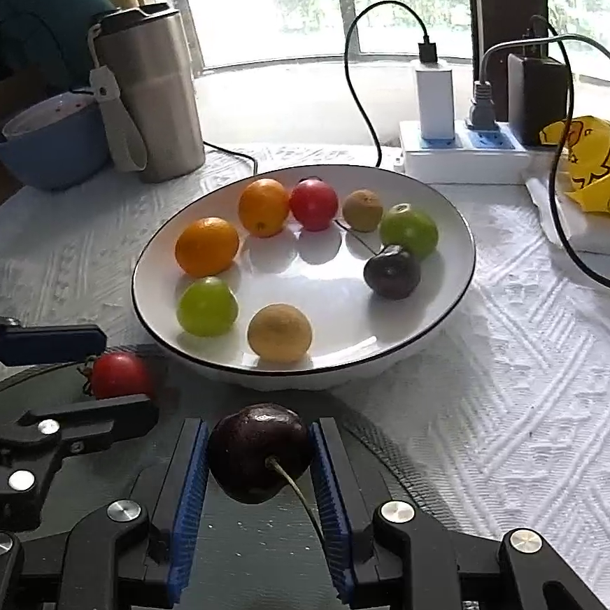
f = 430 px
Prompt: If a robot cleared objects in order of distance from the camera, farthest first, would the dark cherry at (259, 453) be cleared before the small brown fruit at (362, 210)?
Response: no

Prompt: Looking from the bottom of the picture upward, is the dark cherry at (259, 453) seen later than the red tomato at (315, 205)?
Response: no

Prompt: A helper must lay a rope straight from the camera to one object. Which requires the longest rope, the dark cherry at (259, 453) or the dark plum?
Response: the dark plum

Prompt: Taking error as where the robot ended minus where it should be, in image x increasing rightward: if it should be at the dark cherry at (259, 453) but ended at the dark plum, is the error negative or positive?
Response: positive

